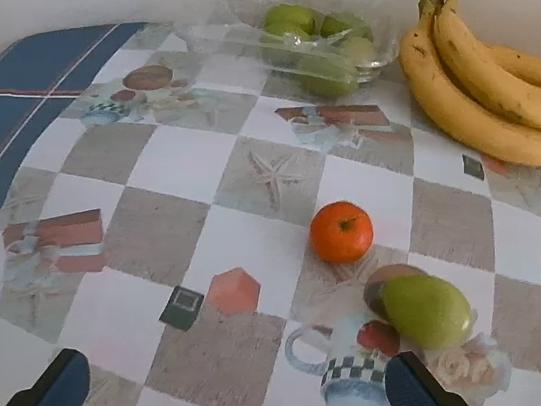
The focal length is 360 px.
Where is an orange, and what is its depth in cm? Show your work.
Pixel: (339, 229)
Opposite edges: (341, 201), (341, 262)
Size in the image = 262 − 201 = 61 px
Physical size ≈ 3.5 cm
Distance = focal length × physical size ÷ size in the image = 360 × 3.5 ÷ 61 = 20.7 cm
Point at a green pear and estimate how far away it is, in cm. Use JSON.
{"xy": [287, 14], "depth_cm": 30.2}
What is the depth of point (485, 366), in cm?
17.3
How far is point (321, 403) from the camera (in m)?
0.18
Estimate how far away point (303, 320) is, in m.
0.20
